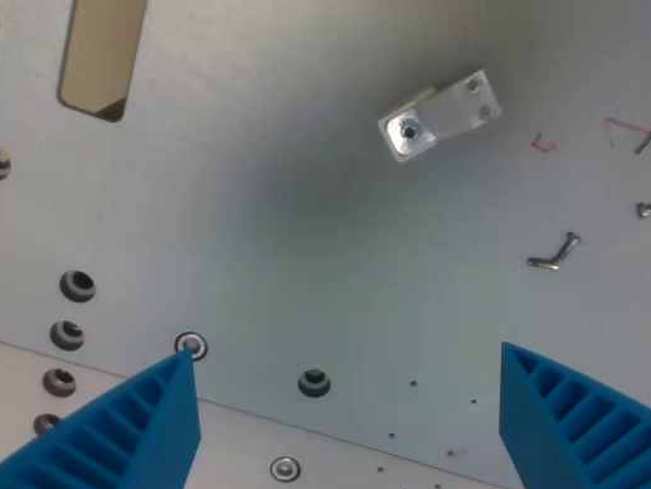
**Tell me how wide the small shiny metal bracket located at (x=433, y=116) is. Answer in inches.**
0.9 in

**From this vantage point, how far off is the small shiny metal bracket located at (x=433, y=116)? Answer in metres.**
0.337 m

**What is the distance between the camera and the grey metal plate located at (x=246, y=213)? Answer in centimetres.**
38.0 cm

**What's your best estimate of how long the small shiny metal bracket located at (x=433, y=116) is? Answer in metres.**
0.051 m

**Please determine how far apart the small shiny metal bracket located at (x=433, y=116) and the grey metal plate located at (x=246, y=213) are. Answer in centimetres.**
10.4 cm

